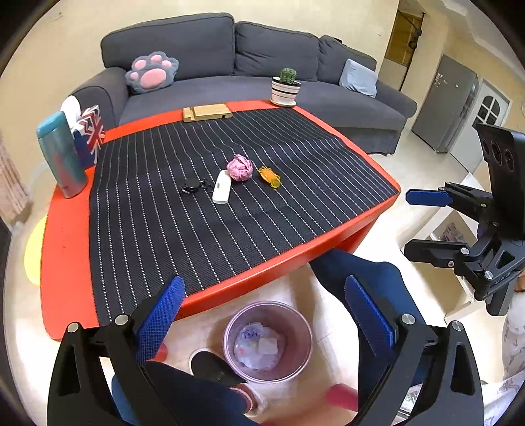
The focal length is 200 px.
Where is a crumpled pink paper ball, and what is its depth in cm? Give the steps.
Position in the image: (240, 167)
Opposite edges: (231, 160), (250, 178)
Span in the image = √((250 - 231)² + (178 - 160)²) = 26 px
Real span ≈ 4.1 cm
Distance from the camera = focal length × real span / span in the image = 200 × 4.1 / 26 = 31.5 cm
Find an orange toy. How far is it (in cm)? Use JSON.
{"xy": [269, 177], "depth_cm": 31.8}
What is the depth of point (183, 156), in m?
0.344
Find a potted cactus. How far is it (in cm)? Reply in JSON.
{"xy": [285, 87], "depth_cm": 52.2}
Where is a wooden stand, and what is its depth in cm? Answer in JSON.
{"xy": [206, 112], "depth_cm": 45.5}
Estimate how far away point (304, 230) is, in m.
0.273
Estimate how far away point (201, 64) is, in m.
0.861
